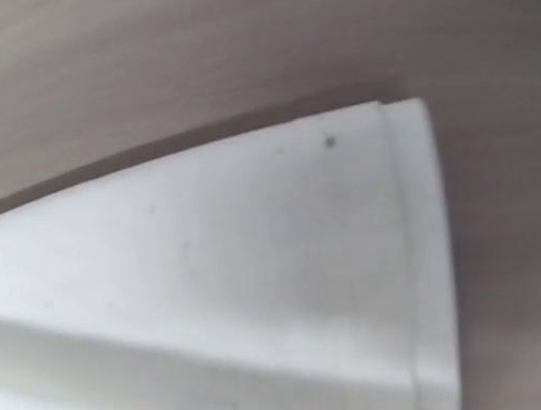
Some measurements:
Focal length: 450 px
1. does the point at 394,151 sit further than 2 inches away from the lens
yes
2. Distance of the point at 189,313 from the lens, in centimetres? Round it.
roughly 13 centimetres
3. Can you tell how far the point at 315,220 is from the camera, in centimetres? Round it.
roughly 12 centimetres
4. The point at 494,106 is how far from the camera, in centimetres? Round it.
roughly 11 centimetres
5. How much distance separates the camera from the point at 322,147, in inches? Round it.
roughly 5 inches
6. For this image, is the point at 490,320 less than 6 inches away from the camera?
yes
